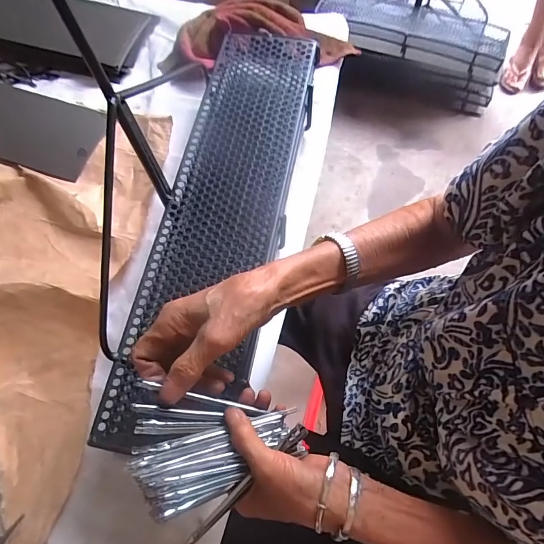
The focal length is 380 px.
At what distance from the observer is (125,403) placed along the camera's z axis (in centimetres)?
39.7

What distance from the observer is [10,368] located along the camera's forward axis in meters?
0.501

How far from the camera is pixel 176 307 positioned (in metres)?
0.308

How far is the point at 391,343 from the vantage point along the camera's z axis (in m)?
0.490

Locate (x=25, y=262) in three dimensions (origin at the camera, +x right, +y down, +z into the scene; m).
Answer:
(-0.355, -0.010, 0.559)

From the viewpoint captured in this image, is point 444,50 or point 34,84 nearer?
point 34,84

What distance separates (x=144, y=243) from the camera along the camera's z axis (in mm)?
576

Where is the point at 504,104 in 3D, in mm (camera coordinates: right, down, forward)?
(864, -608, 1479)

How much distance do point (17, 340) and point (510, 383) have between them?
22.49 inches

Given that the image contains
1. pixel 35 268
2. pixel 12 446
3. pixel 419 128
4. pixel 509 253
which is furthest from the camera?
pixel 419 128

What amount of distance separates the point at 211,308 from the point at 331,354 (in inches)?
12.05

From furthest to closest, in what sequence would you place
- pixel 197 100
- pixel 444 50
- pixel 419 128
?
pixel 419 128 → pixel 444 50 → pixel 197 100

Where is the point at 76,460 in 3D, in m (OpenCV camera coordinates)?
(-0.239, 0.231, 0.445)

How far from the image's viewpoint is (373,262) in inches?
15.36

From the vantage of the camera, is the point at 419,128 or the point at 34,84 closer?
the point at 34,84

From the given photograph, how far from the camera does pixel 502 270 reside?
27.7cm

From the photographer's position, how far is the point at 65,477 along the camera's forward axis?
1.429 ft

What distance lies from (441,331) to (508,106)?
153.5cm

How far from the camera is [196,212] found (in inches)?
19.70

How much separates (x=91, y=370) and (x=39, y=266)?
0.178m

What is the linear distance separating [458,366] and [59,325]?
0.484 meters

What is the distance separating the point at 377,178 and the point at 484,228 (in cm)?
119.0

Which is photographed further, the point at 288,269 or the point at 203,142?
the point at 203,142
